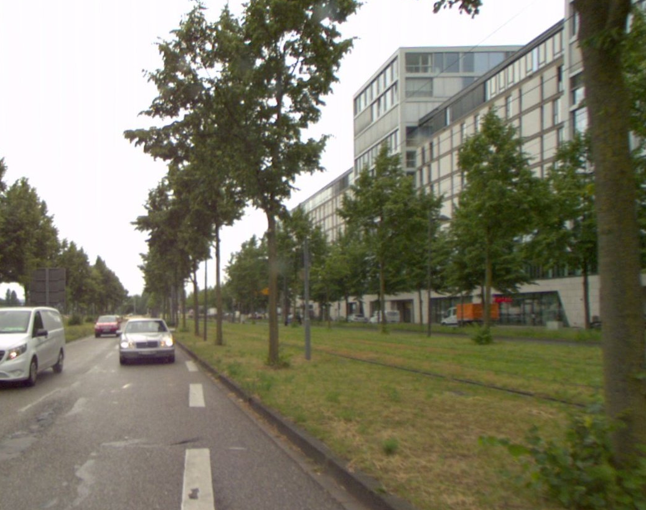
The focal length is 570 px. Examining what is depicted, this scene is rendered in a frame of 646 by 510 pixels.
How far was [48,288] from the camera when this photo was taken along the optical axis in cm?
3445

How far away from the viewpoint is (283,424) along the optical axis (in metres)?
7.92

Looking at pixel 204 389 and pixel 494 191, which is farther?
pixel 494 191

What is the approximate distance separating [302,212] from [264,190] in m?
40.0

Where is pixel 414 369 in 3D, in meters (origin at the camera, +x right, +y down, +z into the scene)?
(2.24, 3.16, 16.69)

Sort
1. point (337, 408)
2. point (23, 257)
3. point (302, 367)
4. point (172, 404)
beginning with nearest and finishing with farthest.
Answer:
point (337, 408), point (172, 404), point (302, 367), point (23, 257)

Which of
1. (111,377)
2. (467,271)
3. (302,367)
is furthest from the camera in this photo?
(467,271)

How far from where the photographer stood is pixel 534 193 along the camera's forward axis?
2548cm

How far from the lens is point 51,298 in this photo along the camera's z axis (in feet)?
113

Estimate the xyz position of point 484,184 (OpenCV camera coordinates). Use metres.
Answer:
(5.65, -2.56, 25.40)

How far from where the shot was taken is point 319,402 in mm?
9907

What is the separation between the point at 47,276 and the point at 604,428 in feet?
118

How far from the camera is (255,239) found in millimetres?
74629

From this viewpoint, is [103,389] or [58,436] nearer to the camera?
[58,436]

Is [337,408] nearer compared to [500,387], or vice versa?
[337,408]

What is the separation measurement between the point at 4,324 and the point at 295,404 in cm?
782

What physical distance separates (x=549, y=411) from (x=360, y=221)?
26.3m

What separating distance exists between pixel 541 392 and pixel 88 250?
63.8 metres

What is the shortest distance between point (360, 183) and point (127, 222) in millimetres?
13829

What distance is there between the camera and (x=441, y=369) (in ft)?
55.7

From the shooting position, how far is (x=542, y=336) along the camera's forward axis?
3870 centimetres

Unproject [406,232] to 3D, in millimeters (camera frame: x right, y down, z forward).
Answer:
(4005, -1095, 34402)

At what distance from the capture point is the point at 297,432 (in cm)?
743
